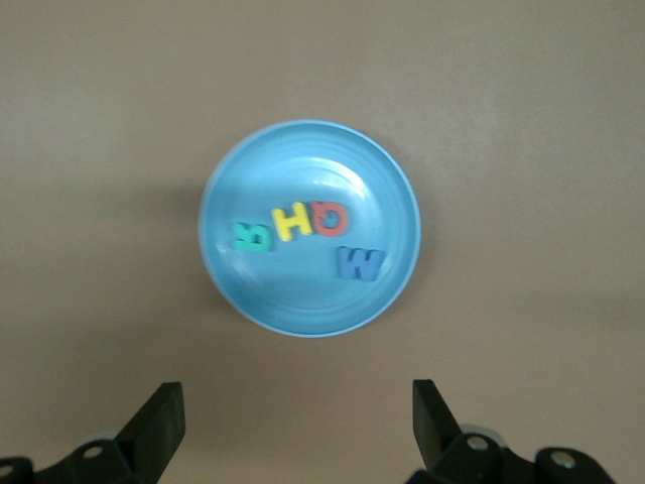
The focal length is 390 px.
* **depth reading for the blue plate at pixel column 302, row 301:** 38.1 cm
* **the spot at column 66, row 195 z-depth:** 38.0 cm
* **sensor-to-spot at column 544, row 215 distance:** 35.9 cm
